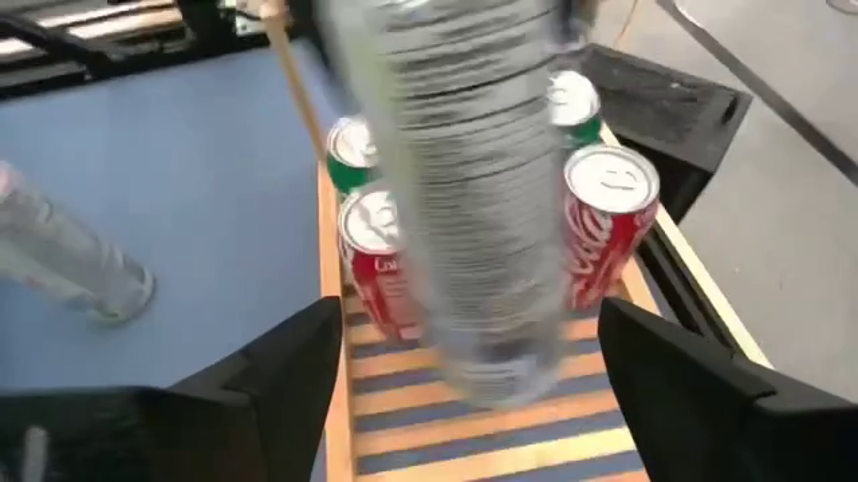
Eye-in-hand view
* **sideways and up-down end effector shift to the silver can seen at (445, 59):** Left 1 cm, up 6 cm
